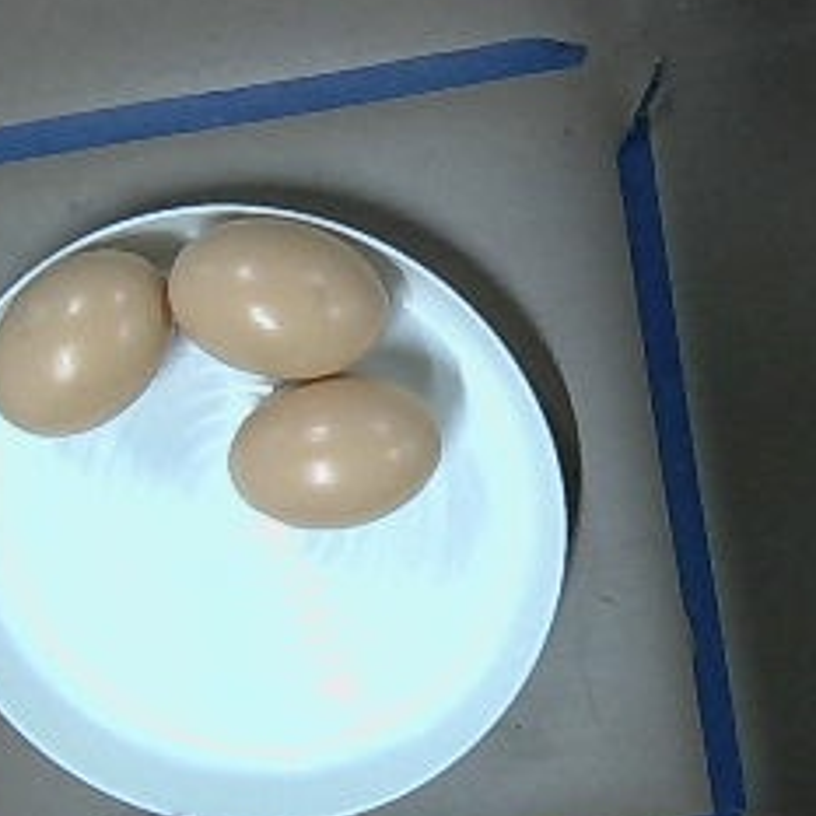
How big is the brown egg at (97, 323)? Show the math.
Physical size ≈ 5.6 cm
Opposite edges: (6, 415), (152, 269)
Apparent size = √((152 - 6)² + (415 - 269)²) = 206 px
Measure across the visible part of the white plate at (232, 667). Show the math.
Physical size ≈ 18.4 cm
Opposite edges: (26, 732), (459, 298)
Apparent size = √((459 - 26)² + (732 - 298)²) = 613 px
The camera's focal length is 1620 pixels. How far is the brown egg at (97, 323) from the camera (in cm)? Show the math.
Depth = focal length · physical size / apparent size = 1620 · 5.6 / 206 = 44.0 cm
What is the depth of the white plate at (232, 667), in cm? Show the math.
Depth = focal length · physical size / apparent size = 1620 · 18.4 / 613 = 48.6 cm
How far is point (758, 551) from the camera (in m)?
0.467
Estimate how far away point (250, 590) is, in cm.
47.4
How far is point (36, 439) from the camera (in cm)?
46.7
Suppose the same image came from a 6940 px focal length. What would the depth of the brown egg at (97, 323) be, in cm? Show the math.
Depth = focal length · physical size / apparent size = 6940 · 5.6 / 206 = 188.7 cm
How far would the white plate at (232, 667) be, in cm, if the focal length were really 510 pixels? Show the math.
Depth = focal length · physical size / apparent size = 510 · 18.4 / 613 = 15.3 cm
